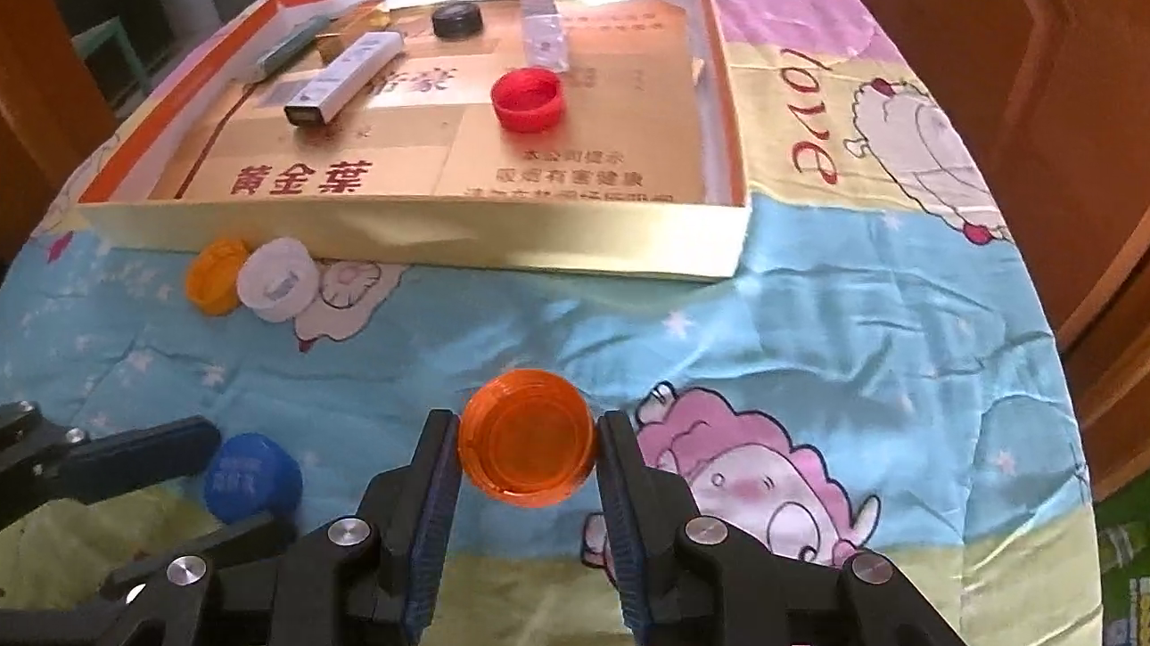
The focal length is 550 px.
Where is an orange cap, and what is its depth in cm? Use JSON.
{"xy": [528, 437], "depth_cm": 11.4}
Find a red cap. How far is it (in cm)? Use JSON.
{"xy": [528, 100], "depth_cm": 23.0}
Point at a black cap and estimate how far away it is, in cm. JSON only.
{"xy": [455, 20], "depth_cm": 29.0}
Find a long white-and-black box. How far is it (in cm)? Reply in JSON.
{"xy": [342, 80], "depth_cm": 24.9}
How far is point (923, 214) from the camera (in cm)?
18.0
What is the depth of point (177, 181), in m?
0.25
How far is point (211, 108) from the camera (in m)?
0.28
